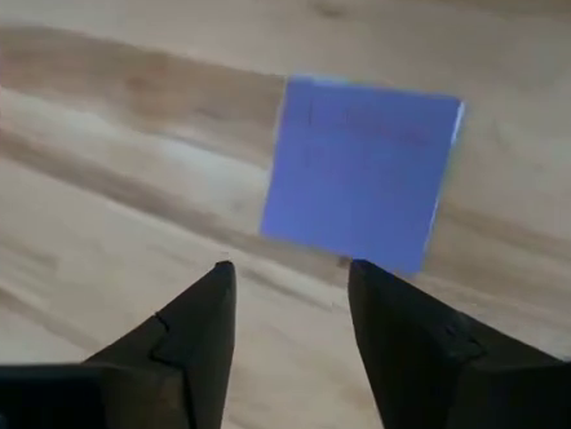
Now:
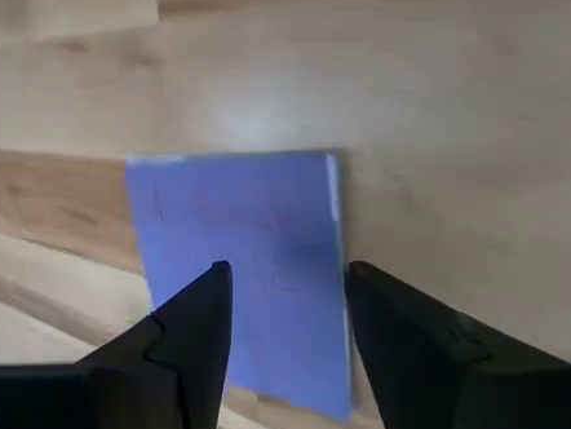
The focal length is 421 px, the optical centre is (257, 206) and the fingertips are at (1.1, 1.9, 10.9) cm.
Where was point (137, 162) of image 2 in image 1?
[299, 81]
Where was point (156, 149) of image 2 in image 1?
[320, 74]
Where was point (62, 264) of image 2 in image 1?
[170, 151]
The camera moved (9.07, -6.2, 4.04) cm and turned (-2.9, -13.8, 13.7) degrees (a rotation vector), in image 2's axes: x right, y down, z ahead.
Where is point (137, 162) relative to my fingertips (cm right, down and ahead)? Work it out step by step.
In image 1: (299, 81)
Lens distortion: small
With the camera's turn undone = (299, 81) rotated by (2.9, 13.8, -13.7) degrees = (370, 32)
Shift in x = 370 − 137 = 233 px
Pixels from centre = 370 − 257 = 113 px
Depth = (focal length × move right − pixels from centre × move ahead) / shift = (421 × 9.07 − 113 × 4.04) / 233 = (3818.47 − 456.52) / 233 = 3361.95 / 233 = 14.4 cm
Right of the camera = (x − centre x) × depth / focal length = (137 − 257) × 14.4 / 421 = -4.1 cm
Down from the camera = (y − centre y) × depth / focal length = (162 − 206) × 14.4 / 421 = -1.5 cm
From the fingertips = (right, down, depth) − fingertips = (-4.1, -1.5, 14.4) − (1.1, 1.9, 10.9) = (-5.2, -3.4, 3.5) cm
Is that point where the fingertips would close? no
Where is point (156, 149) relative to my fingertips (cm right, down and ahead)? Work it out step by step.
In image 1: (320, 74)
Lens distortion: small
With the camera's turn undone = (320, 74) rotated by (2.9, 13.8, -13.7) degrees = (391, 17)
Shift in x = 391 − 156 = 235 px
Pixels from centre = 391 − 257 = 134 px
Depth = (focal length × move right − pixels from centre × move ahead) / shift = (421 × 9.07 − 134 × 4.04) / 235 = (3818.47 − 541.36) / 235 = 3277.11 / 235 = 13.9 cm
Right of the camera = (x − centre x) × depth / focal length = (156 − 257) × 13.9 / 421 = -3.3 cm
Down from the camera = (y − centre y) × depth / focal length = (149 − 206) × 13.9 / 421 = -1.9 cm
From the fingertips = (right, down, depth) − fingertips = (-3.3, -1.9, 13.9) − (1.1, 1.9, 10.9) = (-4.4, -3.8, 3.0) cm
Is that point where the fingertips would close? no
